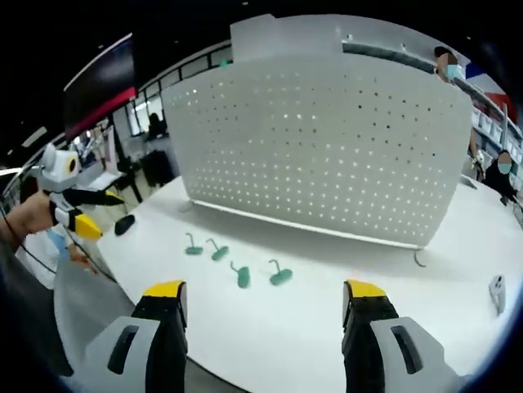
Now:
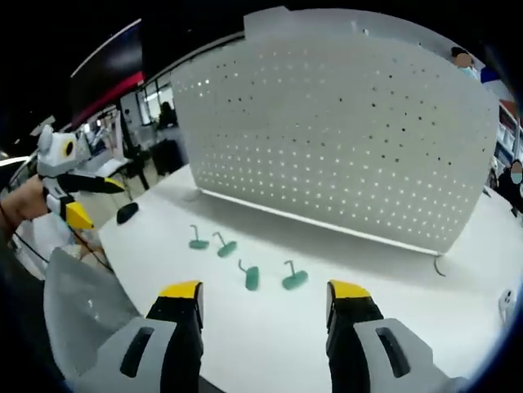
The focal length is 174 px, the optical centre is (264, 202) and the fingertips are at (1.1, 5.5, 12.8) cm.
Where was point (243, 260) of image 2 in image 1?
[234, 262]
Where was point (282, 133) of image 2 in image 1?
[267, 148]
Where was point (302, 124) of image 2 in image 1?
[288, 140]
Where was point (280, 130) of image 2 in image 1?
[265, 145]
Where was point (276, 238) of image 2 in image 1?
[264, 242]
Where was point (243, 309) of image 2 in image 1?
[236, 306]
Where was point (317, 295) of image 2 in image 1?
[302, 291]
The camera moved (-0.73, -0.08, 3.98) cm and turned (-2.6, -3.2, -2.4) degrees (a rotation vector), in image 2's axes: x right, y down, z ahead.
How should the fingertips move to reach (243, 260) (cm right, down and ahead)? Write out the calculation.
In image 1: (234, 262)
Lens distortion: small
Without the rotation = (234, 262) rotated by (2.6, 3.2, 2.4) degrees = (242, 252)
Shift in y = 252 - 260 = -8 px, too small to triangulate
Depth by eye ≈ 30.7 cm
Right of the camera ≈ -3.9 cm
Down from the camera ≈ 10.8 cm
From the fingertips = (right, down, depth) - fingertips = (-3.9, 10.8, 30.7) - (1.1, 5.5, 12.8) = (-5.0, 5.3, 17.9) cm
Would the fingertips close on that exact spot? no
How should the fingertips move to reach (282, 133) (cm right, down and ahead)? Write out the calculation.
In image 1: (267, 148)
Lens distortion: small
Without the rotation = (267, 148) rotated by (2.6, 3.2, 2.4) degrees = (279, 139)
Shift in y = 139 - 133 = 6 px, too small to triangulate
Depth by eye ≈ 28.7 cm
Right of the camera ≈ 3.1 cm
Down from the camera ≈ -12.0 cm
From the fingertips = (right, down, depth) - fingertips = (3.1, -12.0, 28.7) - (1.1, 5.5, 12.8) = (2.0, -17.5, 15.9) cm
Would the fingertips close on that exact spot? no
